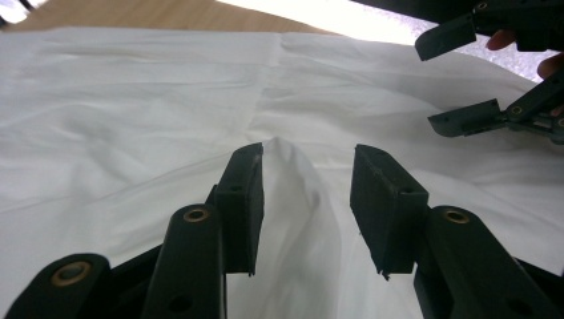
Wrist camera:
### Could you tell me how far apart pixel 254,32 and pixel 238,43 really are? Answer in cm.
Around 2.6cm.

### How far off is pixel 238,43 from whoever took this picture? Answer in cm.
Around 32.3cm.

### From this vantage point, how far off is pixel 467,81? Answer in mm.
Around 290mm.

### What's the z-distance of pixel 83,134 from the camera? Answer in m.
Around 0.265m.

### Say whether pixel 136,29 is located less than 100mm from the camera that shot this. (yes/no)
No.

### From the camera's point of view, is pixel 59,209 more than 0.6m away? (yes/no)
No.

